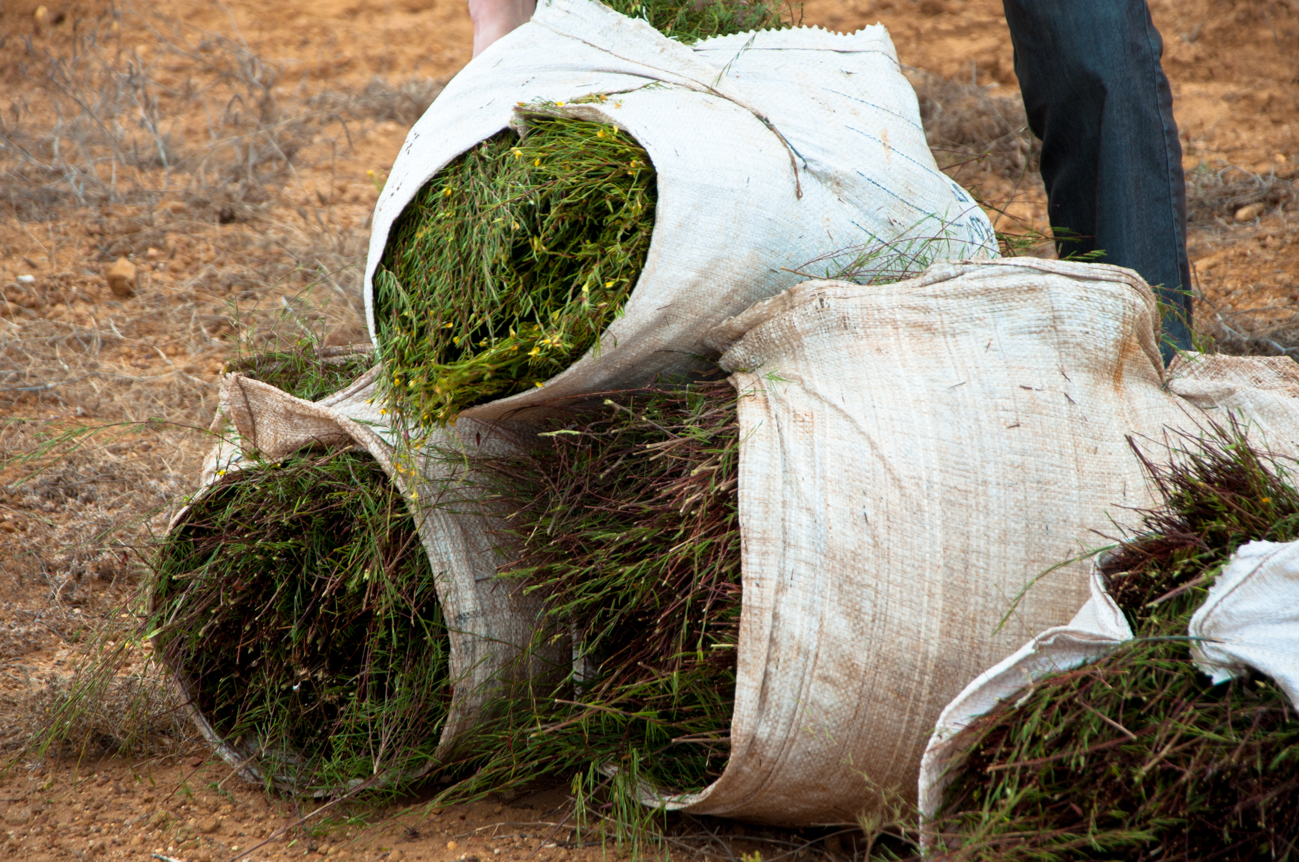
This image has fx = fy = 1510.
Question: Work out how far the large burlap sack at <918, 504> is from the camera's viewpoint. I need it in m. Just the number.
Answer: 1.73

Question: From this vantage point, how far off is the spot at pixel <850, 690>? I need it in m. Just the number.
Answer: 1.73

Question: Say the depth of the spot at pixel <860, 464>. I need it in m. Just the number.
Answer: 1.75

